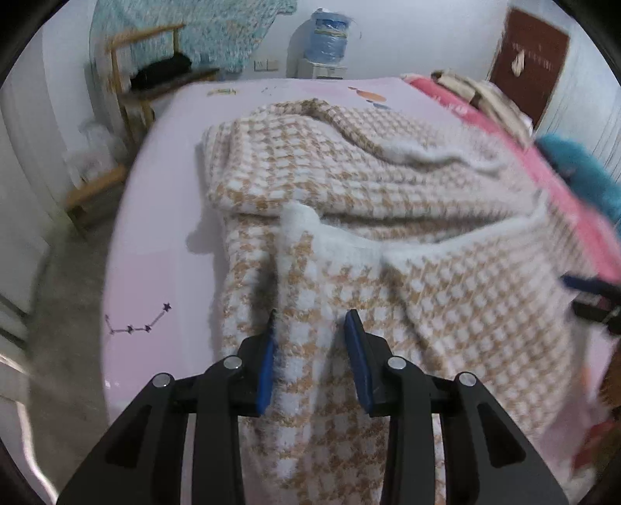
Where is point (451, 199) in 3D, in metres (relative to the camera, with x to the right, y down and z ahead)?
(0.103, -0.045, 0.148)

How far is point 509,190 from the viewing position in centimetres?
20.7

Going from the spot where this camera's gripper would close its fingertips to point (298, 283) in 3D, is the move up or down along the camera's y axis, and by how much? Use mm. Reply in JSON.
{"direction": "up", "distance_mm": 25}

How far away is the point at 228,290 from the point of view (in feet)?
0.372

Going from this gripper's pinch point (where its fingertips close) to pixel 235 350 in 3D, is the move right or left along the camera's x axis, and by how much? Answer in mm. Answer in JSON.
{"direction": "left", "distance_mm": 34}

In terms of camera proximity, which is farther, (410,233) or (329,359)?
(410,233)

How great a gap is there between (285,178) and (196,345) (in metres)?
0.110

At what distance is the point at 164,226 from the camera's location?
15.5 cm

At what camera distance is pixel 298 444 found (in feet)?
0.261

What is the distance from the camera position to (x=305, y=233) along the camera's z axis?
11.7 centimetres

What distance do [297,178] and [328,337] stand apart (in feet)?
0.302

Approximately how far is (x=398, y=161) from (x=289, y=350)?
0.553 feet

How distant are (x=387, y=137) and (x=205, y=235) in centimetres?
17.5

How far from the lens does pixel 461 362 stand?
10.6 centimetres

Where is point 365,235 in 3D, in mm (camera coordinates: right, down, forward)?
(33, -15, 139)

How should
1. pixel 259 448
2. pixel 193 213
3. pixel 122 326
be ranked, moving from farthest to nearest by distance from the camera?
pixel 193 213 > pixel 122 326 > pixel 259 448

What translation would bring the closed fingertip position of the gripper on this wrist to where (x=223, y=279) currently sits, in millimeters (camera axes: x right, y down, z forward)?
(-51, -24, 7)

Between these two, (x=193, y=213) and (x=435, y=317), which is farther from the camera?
(x=193, y=213)

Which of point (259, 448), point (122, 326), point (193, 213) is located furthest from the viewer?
point (193, 213)

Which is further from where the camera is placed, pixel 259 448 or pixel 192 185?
pixel 192 185

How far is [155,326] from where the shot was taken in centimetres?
11.5

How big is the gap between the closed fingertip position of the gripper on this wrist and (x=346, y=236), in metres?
0.053

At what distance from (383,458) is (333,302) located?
82 mm

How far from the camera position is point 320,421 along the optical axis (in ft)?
0.294

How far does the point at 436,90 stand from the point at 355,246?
2.012ft

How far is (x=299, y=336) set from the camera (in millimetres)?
99

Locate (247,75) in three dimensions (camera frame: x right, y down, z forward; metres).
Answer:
(-0.408, -1.227, 1.191)
